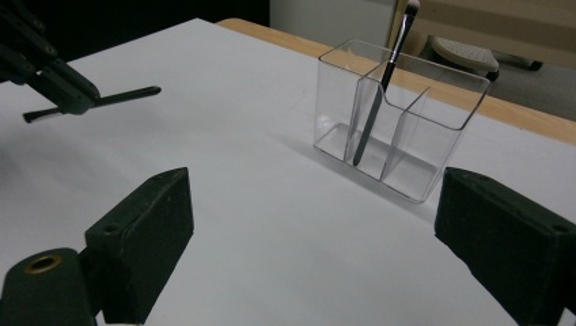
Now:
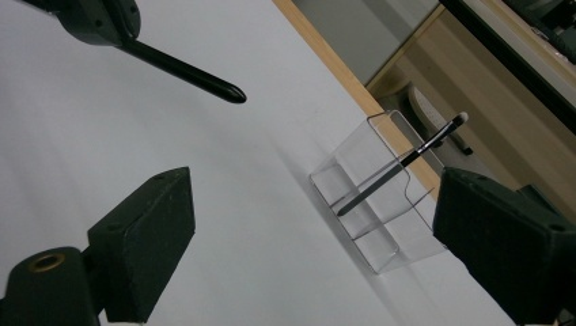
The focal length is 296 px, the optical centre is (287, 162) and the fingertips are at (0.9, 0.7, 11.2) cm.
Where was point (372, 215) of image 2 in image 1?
[383, 145]
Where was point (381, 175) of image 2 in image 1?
[370, 105]
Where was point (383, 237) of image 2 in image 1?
[413, 164]
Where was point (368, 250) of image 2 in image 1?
[402, 184]
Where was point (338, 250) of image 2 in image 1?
[368, 196]
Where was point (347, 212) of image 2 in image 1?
[361, 158]
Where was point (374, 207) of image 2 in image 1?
[380, 137]
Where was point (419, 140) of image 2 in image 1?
[389, 51]
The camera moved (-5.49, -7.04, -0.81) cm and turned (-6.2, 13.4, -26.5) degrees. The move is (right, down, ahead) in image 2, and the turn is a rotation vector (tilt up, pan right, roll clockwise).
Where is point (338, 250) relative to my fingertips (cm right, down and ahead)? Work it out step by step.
In image 1: (368, 196)
Lens distortion: small
With the camera's turn undone = (368, 196) rotated by (6.2, -13.4, 26.5) degrees = (283, 180)
Shift in y = 180 − 250 = -70 px
Pixels from centre = 180 − 162 = 18 px
Depth = (focal length × move down − pixels from centre × move ahead) ÷ shift = (296 × (-7.04) − 18 × (-0.81)) ÷ (-70) = (-2083.84 − (-14.58)) ÷ (-70) = -2069.26 ÷ (-70) = 29.6 cm
Right of the camera = (x − centre x) × depth ÷ focal length = (338 − 287) × 29.6 ÷ 296 = 5.1 cm
Down from the camera = (y − centre y) × depth ÷ focal length = (250 − 162) × 29.6 ÷ 296 = 8.8 cm
Offset = (right, down, depth) − fingertips = (5.1, 8.8, 29.6) − (0.9, 0.7, 11.2) = (4.2, 8.1, 18.4) cm
Would closing now pinch that exact spot? no
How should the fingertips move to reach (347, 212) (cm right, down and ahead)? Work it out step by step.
In image 1: (361, 158)
Lens distortion: small
With the camera's turn undone = (361, 158) rotated by (6.2, -13.4, 26.5) degrees = (294, 144)
Shift in y = 144 − 212 = -68 px
Pixels from centre = 144 − 162 = -18 px
Depth = (focal length × move down − pixels from centre × move ahead) ÷ shift = (296 × (-7.04) − (-18) × (-0.81)) ÷ (-68) = (-2083.84 − 14.58) ÷ (-68) = -2098.42 ÷ (-68) = 30.9 cm
Right of the camera = (x − centre x) × depth ÷ focal length = (347 − 287) × 30.9 ÷ 296 = 6.3 cm
Down from the camera = (y − centre y) × depth ÷ focal length = (212 − 162) × 30.9 ÷ 296 = 5.2 cm
Offset = (right, down, depth) − fingertips = (6.3, 5.2, 30.9) − (0.9, 0.7, 11.2) = (5.4, 4.5, 19.7) cm
Would closing now pinch that exact spot? no
